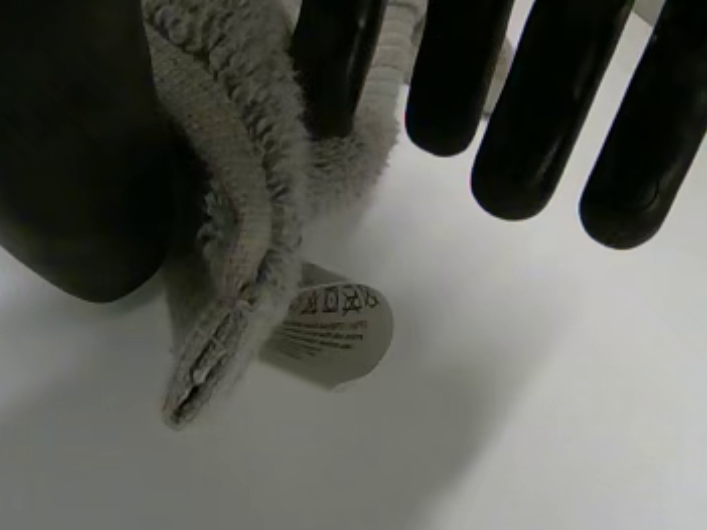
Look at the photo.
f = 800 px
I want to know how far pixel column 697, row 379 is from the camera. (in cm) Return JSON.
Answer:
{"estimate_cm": 25.1}
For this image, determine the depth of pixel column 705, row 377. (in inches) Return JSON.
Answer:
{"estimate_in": 10.0}
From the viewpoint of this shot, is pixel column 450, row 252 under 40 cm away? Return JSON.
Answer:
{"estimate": true}
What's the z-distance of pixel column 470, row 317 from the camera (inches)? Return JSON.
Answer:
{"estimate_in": 8.7}
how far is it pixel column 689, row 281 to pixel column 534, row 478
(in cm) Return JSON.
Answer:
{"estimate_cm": 14.8}
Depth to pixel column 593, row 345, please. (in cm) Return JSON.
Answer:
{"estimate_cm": 23.8}
